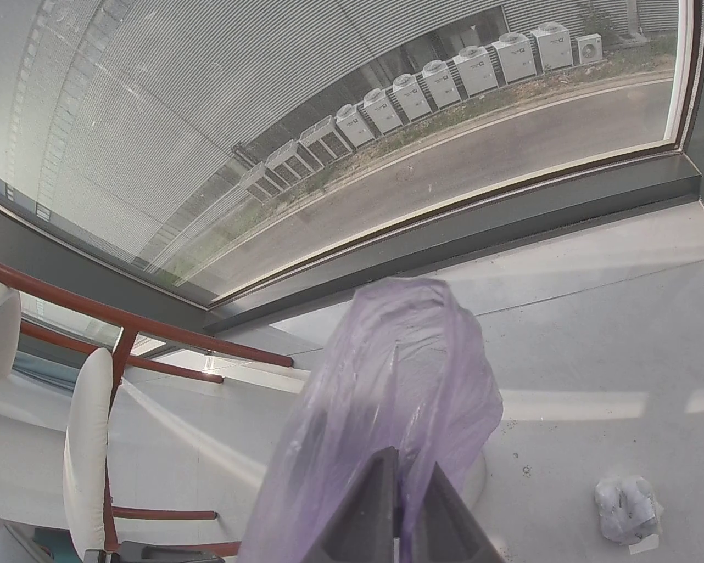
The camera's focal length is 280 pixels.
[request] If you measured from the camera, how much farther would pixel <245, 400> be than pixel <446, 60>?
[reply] Approximately 453 mm
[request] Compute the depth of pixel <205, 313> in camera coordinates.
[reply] Approximately 988 mm
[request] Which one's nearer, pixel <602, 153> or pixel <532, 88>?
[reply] Pixel <532, 88>
